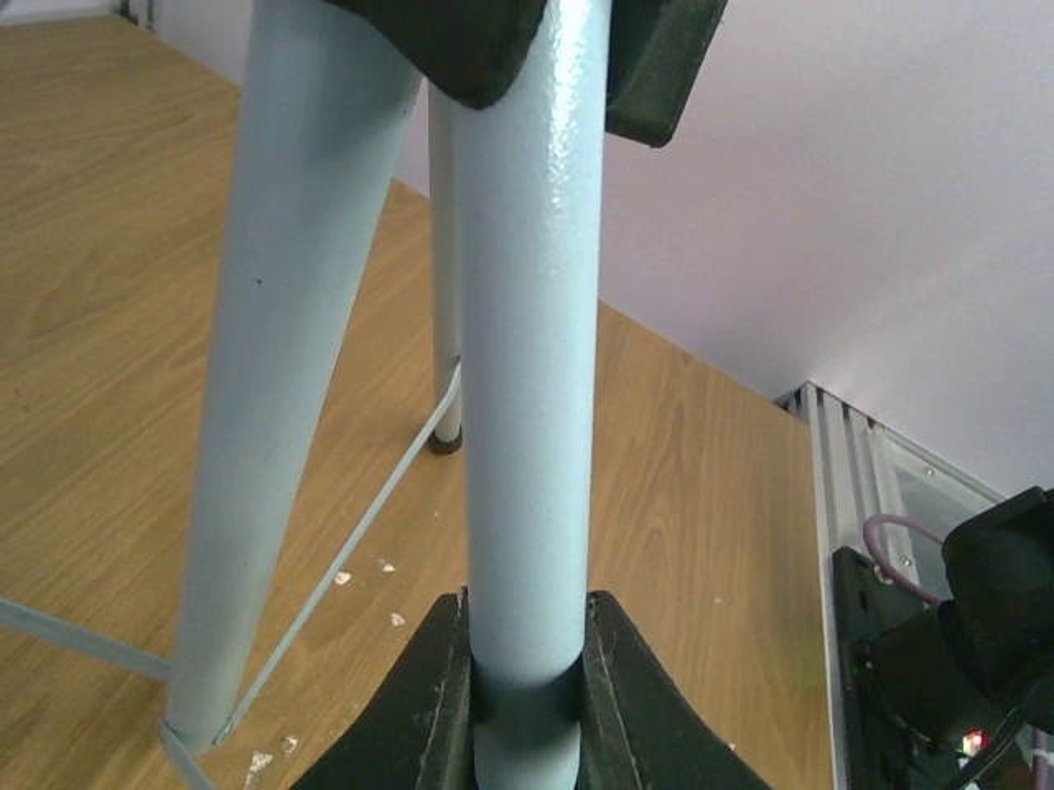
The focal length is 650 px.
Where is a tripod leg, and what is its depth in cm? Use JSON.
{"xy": [529, 155], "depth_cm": 5.1}
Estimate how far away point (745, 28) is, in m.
0.468
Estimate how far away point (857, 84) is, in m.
0.470
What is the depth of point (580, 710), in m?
0.060
